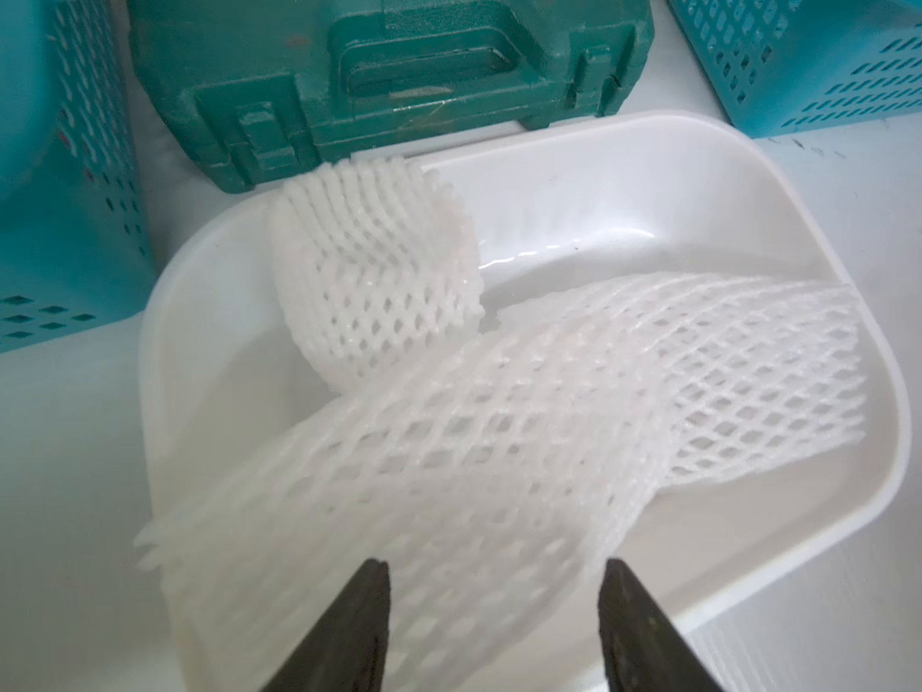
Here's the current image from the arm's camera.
Operator: How much farther forward along the gripper's axis is the white plastic tub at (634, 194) than the fingertips (inches)?
Robot: 5.8 inches
Operator: In the wrist view, how should the gripper be shifted to sit in line with the white plastic tub (inches)?
Robot: right by 2.7 inches, up by 2.5 inches
